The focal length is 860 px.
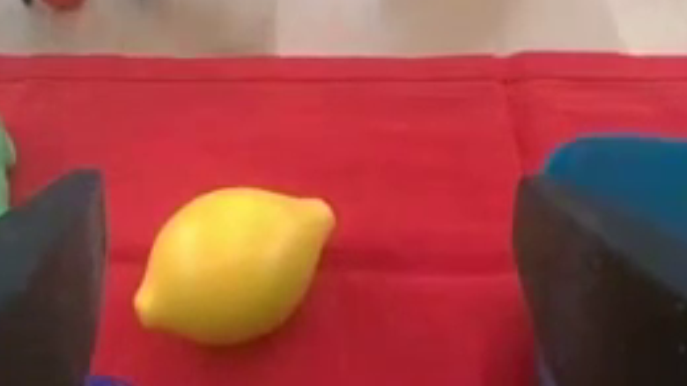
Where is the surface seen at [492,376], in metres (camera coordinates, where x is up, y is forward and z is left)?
(-0.050, 0.254, -0.040)

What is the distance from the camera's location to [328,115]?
12.84 inches

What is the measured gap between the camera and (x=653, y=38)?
1.170ft

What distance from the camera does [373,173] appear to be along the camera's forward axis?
0.306m

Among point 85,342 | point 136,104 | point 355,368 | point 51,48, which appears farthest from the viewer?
point 51,48

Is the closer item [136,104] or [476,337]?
[476,337]

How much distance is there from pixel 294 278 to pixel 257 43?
141 mm

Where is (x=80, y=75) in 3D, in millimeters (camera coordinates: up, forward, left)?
(48, 342, 109)

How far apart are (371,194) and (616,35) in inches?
5.28

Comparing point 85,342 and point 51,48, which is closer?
point 85,342

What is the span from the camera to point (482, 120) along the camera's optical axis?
322 mm

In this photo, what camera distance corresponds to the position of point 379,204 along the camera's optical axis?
296 mm

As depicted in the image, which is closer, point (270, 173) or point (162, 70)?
point (270, 173)

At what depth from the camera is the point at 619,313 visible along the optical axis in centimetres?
8.7

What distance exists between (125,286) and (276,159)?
0.237ft

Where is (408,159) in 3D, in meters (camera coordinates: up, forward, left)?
(0.012, 0.310, -0.022)

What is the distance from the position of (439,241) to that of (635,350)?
20.0 cm

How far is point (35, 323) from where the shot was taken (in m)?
0.079

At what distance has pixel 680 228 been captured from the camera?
237 millimetres

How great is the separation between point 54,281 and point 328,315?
18.8 centimetres

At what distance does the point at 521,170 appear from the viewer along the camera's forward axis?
30.4cm

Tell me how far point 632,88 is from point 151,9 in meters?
0.204

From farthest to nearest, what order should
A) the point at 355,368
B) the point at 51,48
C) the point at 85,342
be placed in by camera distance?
the point at 51,48
the point at 355,368
the point at 85,342
